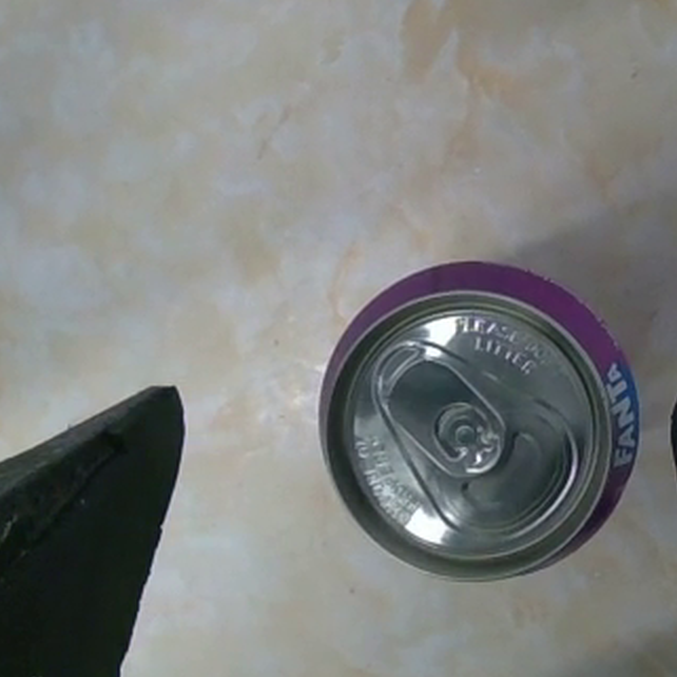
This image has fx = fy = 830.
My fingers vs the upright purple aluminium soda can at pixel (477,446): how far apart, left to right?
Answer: Right: 0.9cm
